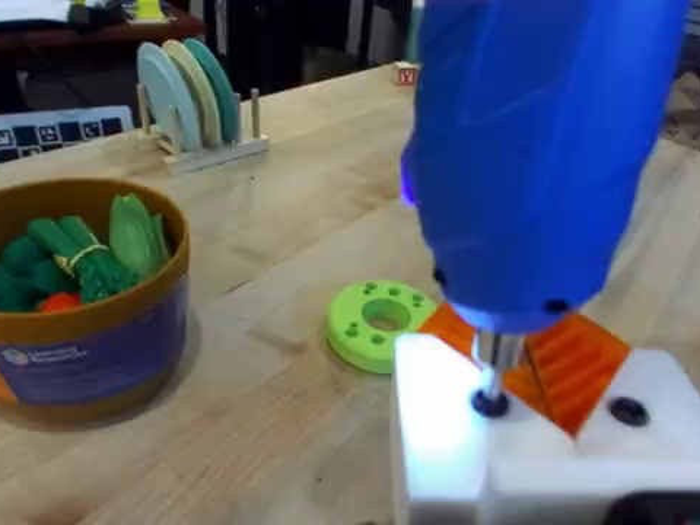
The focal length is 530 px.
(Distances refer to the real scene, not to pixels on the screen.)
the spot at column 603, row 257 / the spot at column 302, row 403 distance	28 cm
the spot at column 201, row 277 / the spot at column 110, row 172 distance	21 cm
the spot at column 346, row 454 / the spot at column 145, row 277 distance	16 cm
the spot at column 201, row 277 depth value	45 cm
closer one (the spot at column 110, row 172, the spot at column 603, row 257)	the spot at column 603, row 257
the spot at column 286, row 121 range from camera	73 cm
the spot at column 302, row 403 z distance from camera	35 cm
